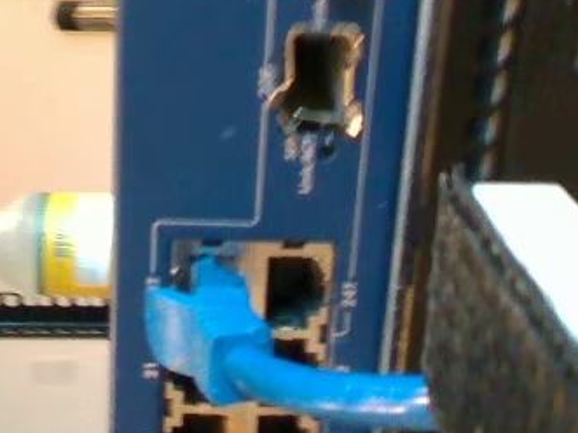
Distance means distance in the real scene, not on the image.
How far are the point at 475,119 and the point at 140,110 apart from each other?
4.7cm

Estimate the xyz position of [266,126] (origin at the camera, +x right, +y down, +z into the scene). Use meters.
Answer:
(-0.003, -0.013, 0.154)

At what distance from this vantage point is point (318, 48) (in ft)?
0.493

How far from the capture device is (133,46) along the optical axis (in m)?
0.148

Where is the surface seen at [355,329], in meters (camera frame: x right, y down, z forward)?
(0.010, 0.018, 0.169)

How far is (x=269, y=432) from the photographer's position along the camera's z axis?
0.594 feet

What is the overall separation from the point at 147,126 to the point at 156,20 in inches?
0.61

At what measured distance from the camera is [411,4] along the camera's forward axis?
0.149 metres

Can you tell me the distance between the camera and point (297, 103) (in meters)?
0.153

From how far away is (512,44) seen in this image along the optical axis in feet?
0.468

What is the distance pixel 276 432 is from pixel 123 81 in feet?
0.222

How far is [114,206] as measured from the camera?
0.518ft

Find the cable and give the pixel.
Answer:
[330,395]

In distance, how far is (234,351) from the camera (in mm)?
138

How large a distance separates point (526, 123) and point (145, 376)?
7.0cm
